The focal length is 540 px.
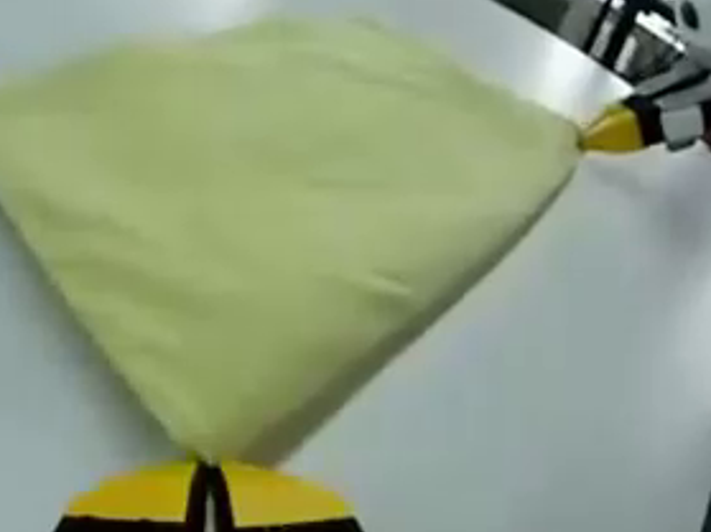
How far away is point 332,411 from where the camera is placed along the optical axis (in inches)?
6.44

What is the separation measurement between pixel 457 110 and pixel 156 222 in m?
0.230

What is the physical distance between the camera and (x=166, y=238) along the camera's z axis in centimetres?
18.1

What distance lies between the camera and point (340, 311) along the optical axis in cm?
18.3

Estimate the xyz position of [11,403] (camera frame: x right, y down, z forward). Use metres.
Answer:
(-0.096, 0.042, 0.129)

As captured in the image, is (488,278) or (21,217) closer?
(21,217)

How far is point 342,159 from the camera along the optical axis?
257 mm

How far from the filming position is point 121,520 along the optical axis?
0.082m

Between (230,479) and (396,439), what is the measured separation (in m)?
0.077

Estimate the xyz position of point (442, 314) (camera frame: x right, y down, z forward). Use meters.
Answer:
(0.035, 0.019, 0.212)

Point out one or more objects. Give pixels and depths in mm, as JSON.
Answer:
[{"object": "garment", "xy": [245, 184], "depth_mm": 216}]

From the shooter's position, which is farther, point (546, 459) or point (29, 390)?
point (546, 459)

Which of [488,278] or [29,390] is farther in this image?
[488,278]

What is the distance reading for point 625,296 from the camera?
10.67 inches

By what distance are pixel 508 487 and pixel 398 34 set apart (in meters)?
0.375

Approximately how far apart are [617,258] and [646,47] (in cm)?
207.6

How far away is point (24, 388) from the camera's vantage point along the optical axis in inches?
5.27

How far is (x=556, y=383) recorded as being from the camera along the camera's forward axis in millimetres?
208
